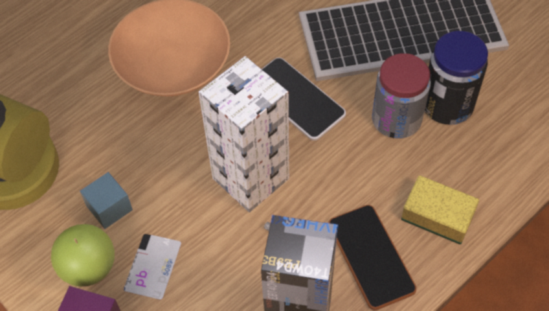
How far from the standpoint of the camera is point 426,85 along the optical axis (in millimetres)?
1170

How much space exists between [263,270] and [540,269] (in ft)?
3.671

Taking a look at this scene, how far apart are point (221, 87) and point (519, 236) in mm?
1081

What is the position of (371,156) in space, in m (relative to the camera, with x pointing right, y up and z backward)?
(0.138, -0.001, -1.242)

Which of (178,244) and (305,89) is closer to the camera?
(178,244)

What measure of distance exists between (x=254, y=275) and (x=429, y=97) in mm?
356

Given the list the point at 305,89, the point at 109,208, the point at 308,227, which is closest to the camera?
the point at 308,227

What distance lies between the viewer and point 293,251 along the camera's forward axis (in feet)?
3.048

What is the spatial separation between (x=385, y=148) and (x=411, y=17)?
236 mm

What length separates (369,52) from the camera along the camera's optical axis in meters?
1.318

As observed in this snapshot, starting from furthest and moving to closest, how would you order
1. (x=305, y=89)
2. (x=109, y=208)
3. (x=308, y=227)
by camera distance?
(x=305, y=89)
(x=109, y=208)
(x=308, y=227)

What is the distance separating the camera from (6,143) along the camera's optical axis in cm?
109.6

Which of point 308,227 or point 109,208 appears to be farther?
point 109,208

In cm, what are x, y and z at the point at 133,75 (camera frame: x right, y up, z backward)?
(-21.3, 12.0, -130.6)

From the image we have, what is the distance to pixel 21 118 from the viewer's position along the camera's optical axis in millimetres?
1108

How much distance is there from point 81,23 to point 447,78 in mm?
589

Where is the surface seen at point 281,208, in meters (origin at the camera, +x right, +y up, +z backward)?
(0.009, -0.073, -1.202)

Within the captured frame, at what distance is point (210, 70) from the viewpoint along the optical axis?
51.50 inches

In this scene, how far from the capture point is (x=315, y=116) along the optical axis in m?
1.270

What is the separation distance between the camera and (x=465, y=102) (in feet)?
3.985

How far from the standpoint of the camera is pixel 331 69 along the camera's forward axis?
1307 millimetres

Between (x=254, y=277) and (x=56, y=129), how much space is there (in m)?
0.378

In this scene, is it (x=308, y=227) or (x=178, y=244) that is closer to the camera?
(x=308, y=227)
